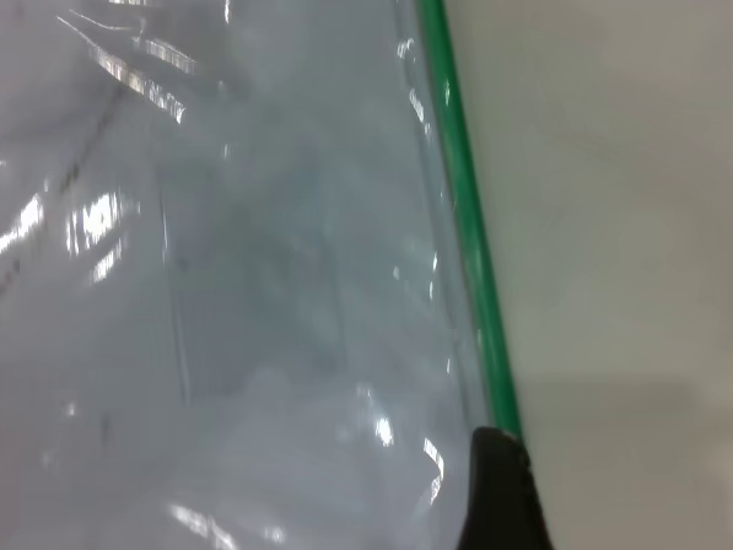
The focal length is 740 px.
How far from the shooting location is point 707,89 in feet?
0.991

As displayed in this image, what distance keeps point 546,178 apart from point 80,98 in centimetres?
19.6

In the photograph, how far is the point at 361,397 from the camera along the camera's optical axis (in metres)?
0.287

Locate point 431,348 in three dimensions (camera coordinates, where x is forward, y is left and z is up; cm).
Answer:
(28.9, -2.5, -2.8)

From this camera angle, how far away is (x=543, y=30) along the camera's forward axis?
0.310 meters

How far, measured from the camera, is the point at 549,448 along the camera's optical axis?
11.05 inches

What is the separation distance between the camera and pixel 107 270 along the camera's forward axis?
302mm

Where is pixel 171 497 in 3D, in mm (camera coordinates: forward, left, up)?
(284, 74, -84)

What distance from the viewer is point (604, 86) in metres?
0.305

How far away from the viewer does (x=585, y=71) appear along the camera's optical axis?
30.6 cm

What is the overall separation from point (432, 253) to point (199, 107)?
4.51 inches

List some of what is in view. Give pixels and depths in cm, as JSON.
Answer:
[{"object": "zipper", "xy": [465, 221], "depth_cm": 29.8}]

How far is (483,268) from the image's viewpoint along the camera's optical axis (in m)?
0.294

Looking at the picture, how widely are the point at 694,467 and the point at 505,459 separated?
199 mm

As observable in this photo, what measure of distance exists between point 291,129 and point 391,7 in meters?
0.067
